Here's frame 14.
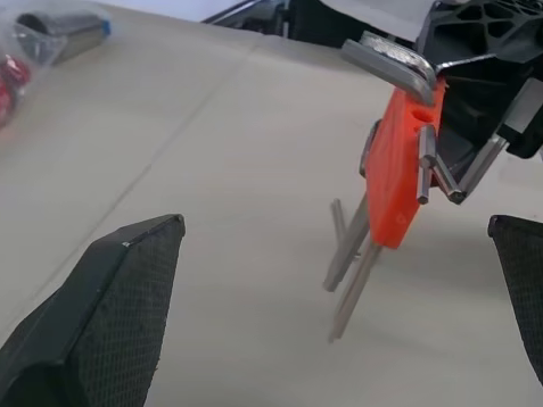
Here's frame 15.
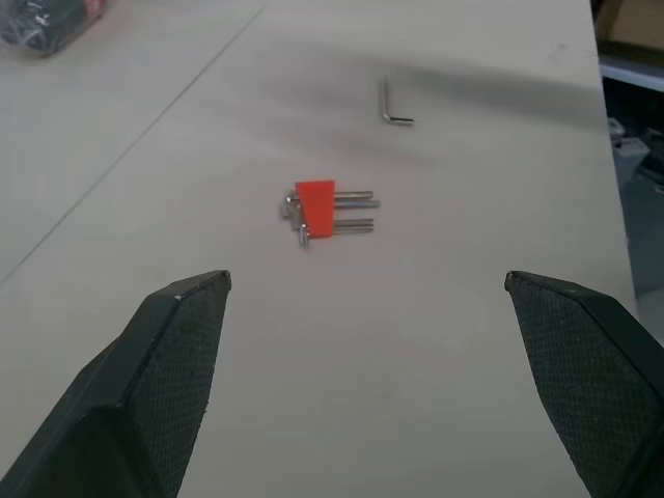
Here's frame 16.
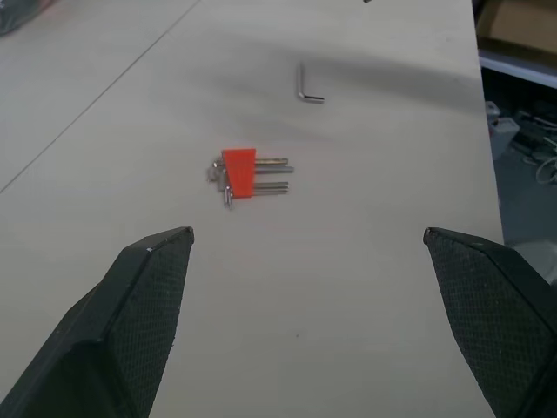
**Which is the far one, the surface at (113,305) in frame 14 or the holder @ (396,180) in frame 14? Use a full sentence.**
Out of the surface at (113,305) in frame 14 and the holder @ (396,180) in frame 14, the one further from the camera is the holder @ (396,180) in frame 14.

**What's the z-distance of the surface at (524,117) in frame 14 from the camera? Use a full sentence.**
The camera sees the surface at (524,117) in frame 14 at a depth of 154 mm.

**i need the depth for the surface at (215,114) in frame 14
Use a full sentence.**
The surface at (215,114) in frame 14 sits 512 mm from the camera.

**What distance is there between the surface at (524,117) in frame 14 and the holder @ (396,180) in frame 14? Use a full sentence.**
The surface at (524,117) in frame 14 and the holder @ (396,180) in frame 14 are 85 mm apart.

